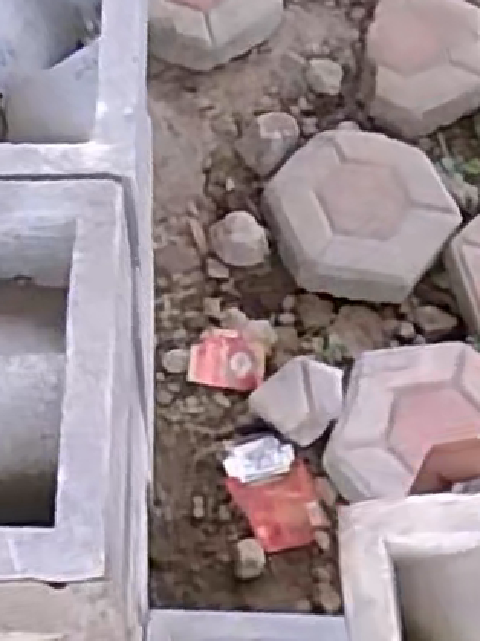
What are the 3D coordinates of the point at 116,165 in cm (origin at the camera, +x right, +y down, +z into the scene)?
(-6.4, -8.0, 51.8)

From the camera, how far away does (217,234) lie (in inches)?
45.87

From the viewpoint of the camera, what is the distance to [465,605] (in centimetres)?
53.2

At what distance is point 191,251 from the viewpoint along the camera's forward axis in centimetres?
116.9

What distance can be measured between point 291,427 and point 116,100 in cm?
58.5

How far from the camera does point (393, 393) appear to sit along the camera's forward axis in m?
1.06

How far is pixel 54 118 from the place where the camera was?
1.868 feet

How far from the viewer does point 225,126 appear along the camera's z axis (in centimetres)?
124.0

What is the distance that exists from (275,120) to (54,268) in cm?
70.0

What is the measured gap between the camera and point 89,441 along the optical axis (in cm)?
44.6

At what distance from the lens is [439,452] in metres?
0.56

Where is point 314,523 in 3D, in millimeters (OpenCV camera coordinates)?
(73, 204, 1052)

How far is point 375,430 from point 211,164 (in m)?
0.38

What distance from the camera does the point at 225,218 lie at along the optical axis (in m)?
1.17

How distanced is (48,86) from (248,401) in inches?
23.25

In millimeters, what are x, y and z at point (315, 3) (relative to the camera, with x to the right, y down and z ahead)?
(99, -416, 1322)
